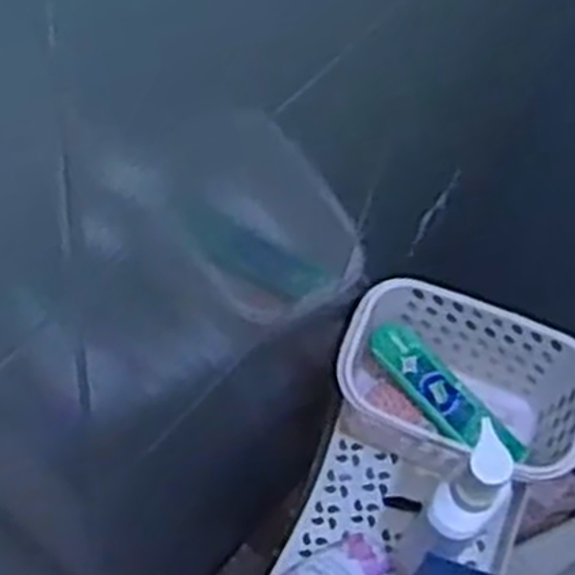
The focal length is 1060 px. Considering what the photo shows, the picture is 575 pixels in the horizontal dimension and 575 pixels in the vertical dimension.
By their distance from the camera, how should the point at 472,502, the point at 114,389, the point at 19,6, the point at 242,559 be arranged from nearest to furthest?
the point at 472,502 < the point at 19,6 < the point at 114,389 < the point at 242,559

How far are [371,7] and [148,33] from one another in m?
0.221

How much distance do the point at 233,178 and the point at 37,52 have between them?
23.2 centimetres

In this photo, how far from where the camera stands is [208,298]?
3.625 feet

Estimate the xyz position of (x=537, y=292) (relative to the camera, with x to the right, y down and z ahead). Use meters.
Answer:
(0.379, 0.012, 1.685)

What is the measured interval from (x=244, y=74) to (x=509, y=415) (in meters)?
0.439

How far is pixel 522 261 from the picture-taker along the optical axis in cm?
164.4

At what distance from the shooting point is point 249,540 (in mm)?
1508

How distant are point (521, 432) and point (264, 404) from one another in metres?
0.405

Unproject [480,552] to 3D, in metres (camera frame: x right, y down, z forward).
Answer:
(0.187, 0.260, 1.046)

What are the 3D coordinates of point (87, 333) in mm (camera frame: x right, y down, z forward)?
(-210, 49, 1103)

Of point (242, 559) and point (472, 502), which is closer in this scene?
point (472, 502)

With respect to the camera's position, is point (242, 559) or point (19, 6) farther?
point (242, 559)

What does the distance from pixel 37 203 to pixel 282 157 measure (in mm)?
254

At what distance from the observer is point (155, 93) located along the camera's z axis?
1078 millimetres

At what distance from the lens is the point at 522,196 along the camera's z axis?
1.553 metres

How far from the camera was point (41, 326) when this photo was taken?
1.085 metres

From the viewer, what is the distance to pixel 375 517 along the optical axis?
1.063 metres

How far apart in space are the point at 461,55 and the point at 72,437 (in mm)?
589

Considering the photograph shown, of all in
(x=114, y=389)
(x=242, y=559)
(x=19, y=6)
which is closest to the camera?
(x=19, y=6)

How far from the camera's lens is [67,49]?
3.436 feet

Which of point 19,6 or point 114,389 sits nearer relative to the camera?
point 19,6

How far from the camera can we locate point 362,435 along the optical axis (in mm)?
1091
